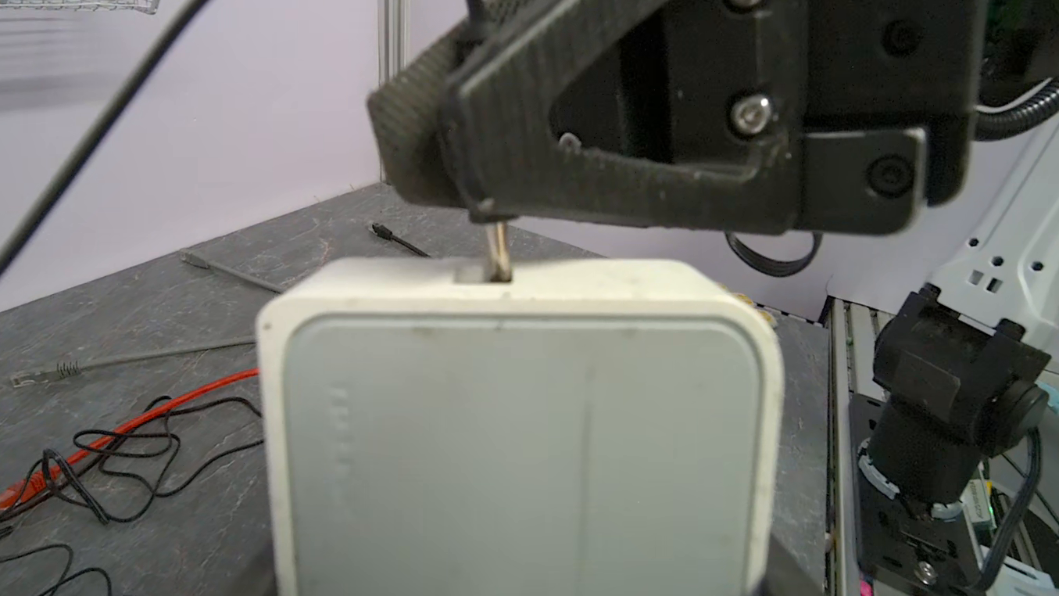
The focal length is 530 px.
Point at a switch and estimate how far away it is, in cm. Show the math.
Pixel: (520, 473)
Endpoints: (268, 487), (774, 487)
Size in pixels = 774 - 268 = 506 px
Physical size ~ 6.8 cm
Depth = focal length * physical size / size in pixels = 530 * 6.8 / 506 = 7.1 cm
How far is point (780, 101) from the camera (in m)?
0.100
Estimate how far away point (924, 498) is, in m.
0.380
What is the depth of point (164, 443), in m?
0.386
